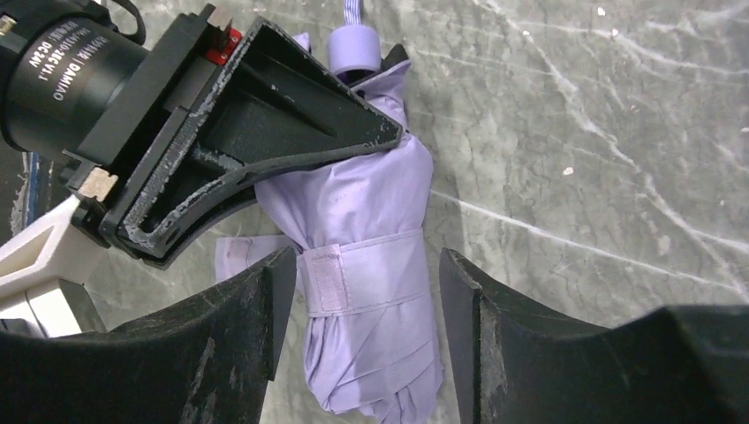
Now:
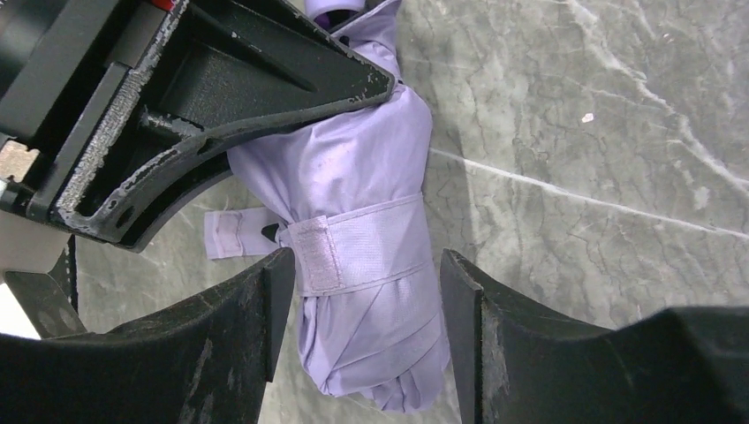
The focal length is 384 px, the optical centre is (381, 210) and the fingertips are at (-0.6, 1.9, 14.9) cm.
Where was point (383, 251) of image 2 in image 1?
[388, 277]
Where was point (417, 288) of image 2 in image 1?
[416, 313]
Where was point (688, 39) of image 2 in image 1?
[651, 111]
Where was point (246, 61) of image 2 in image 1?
[280, 109]
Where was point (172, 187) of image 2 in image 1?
[208, 213]
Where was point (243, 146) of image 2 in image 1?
[270, 180]
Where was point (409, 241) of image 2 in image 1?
[411, 270]
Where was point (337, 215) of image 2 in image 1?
[349, 244]
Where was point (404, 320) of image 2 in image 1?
[403, 341]
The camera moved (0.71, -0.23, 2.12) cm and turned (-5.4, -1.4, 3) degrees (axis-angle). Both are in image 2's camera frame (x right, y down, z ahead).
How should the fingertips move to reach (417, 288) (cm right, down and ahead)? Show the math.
Match in image 1: (416, 313)
Lens distortion: small
With the camera's turn undone = (416, 313) rotated by (5.4, 1.4, -3) degrees = (429, 273)
Parallax in y = 273 − 288 = -15 px
Pixels from centre = 273 − 210 = 63 px
Depth = (focal length × move down − pixels from centre × move ahead) ÷ parallax = (384 × (-0.23) − 63 × 2.12) ÷ (-15) = (-88.32 − 133.56) ÷ (-15) = -221.88 ÷ (-15) = 14.8 cm
Right of the camera = (x − centre x) × depth ÷ focal length = (417 − 381) × 14.8 ÷ 384 = 1.4 cm
Down from the camera = (y − centre y) × depth ÷ focal length = (288 − 210) × 14.8 ÷ 384 = 3.0 cm
From the fingertips = (right, down, depth) − fingertips = (1.4, 3.0, 14.8) − (-0.6, 1.9, 14.9) = (2.0, 1.1, -0.1) cm
Would the fingertips close on that exact spot? yes
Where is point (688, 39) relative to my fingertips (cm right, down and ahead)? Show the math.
Match in image 1: (651, 111)
Lens distortion: small
With the camera's turn undone = (651, 111) rotated by (5.4, 1.4, -3) degrees = (667, 54)
Parallax in x = 667 − 688 = -21 px
Pixels from centre = 667 − 381 = 286 px
Depth = (focal length × move right − pixels from centre × move ahead) ÷ parallax = (384 × 0.71 − 286 × 2.12) ÷ (-21) = (272.64 − 606.32) ÷ (-21) = -333.68 ÷ (-21) = 15.9 cm
Right of the camera ≈ 12.9 cm
Down from the camera ≈ -7.2 cm
From the fingertips = (right, down, depth) − fingertips = (12.9, -7.2, 15.9) − (-0.6, 1.9, 14.9) = (13.5, -9.1, 1.0) cm
Would the fingertips close on that exact spot? no
